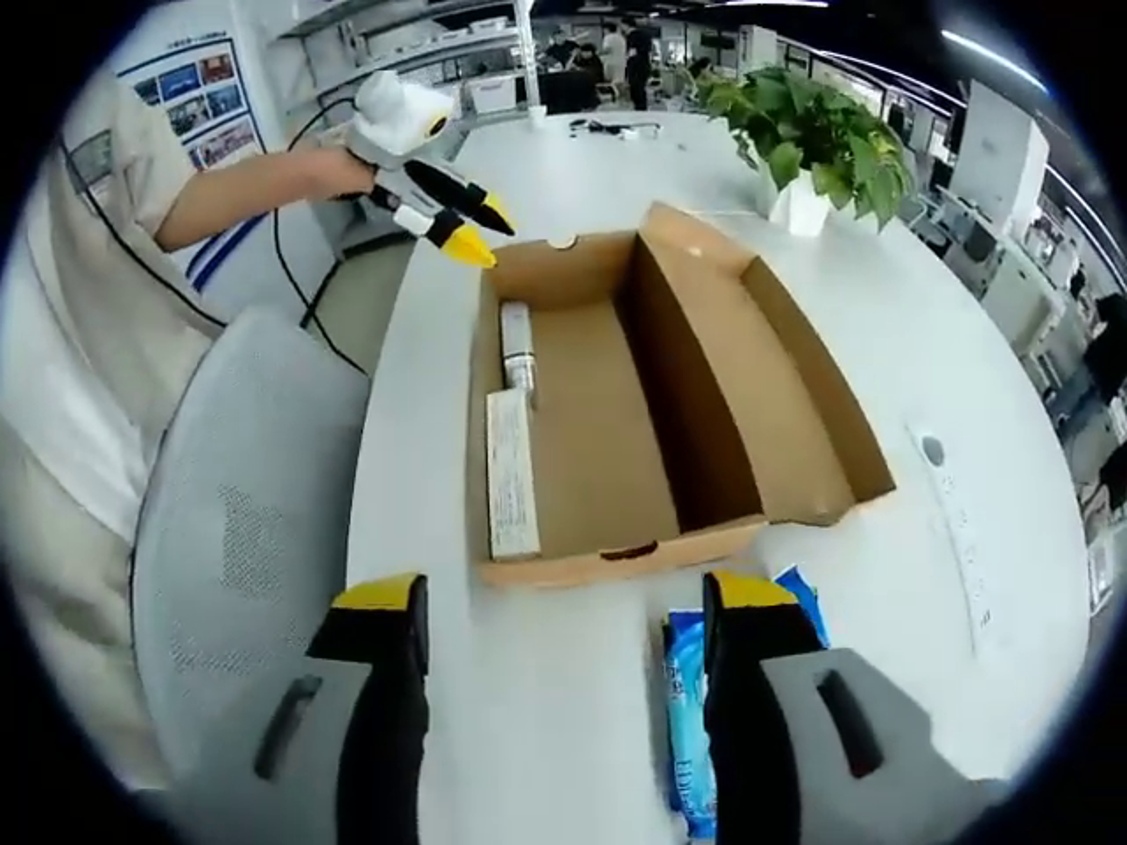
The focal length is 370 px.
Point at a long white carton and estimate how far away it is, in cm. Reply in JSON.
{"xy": [511, 472], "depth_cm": 22.3}
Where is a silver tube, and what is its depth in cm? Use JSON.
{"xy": [516, 340], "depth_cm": 33.5}
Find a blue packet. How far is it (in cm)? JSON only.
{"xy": [691, 719], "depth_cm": 15.4}
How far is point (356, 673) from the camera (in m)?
0.055
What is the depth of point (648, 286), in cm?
31.9
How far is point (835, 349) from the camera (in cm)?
34.3
